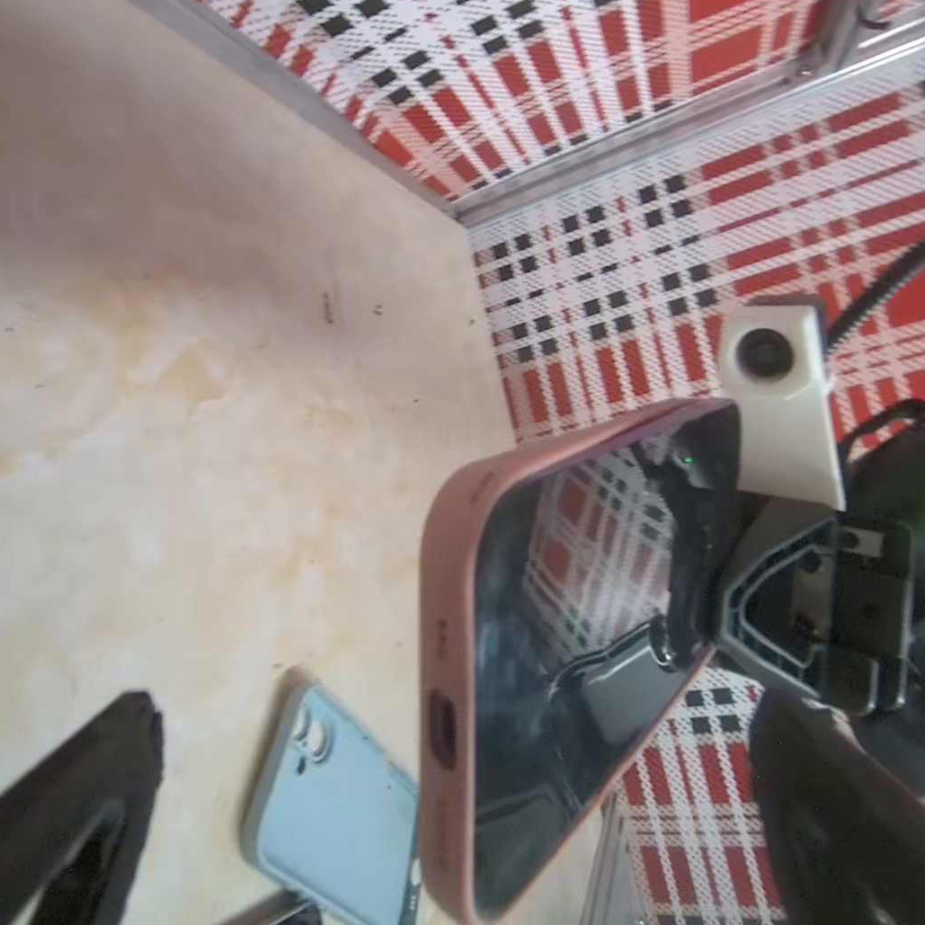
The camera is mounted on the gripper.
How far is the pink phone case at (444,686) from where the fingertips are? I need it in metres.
0.006 m.

